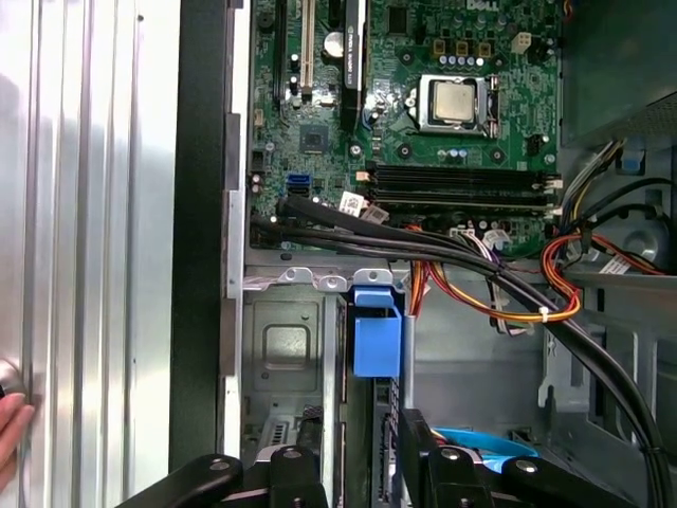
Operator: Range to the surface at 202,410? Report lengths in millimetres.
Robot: 164
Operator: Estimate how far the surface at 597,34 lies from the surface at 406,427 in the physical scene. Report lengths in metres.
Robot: 0.322
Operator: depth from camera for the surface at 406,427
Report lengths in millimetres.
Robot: 137
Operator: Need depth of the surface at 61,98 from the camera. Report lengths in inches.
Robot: 13.0
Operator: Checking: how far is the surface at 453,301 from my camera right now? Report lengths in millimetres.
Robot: 347
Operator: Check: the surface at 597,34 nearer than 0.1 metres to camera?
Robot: no
